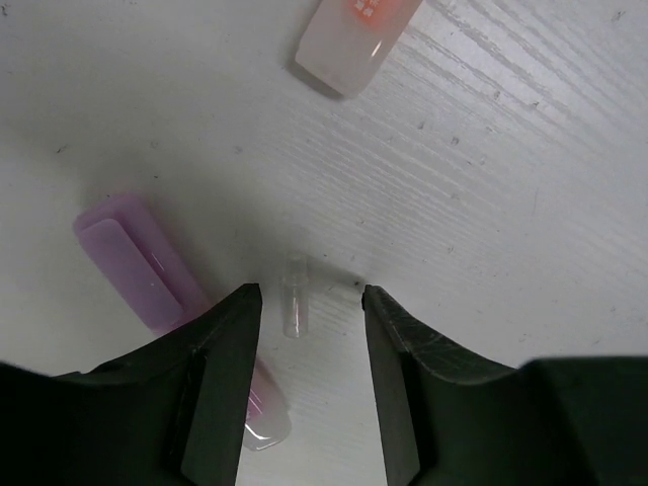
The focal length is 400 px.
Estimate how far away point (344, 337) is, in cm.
16.2
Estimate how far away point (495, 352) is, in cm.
17.2
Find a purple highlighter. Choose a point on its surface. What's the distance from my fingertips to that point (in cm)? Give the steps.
Where the fingertips would meet: at (311, 291), depth ≈ 14.9 cm
Purple highlighter: at (119, 235), depth ≈ 12.2 cm
Forward = object depth − fingertip depth = 12.2 − 14.9 = -2.7 cm
Right of the fingertips ≈ -5.8 cm
Down from the fingertips ≈ -2.0 cm
Straight-line distance = √(forward² + right² + down²) = √((-2.7)² + (-5.8)² + (-2.0)²) = 6.7 cm
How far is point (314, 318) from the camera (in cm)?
15.7
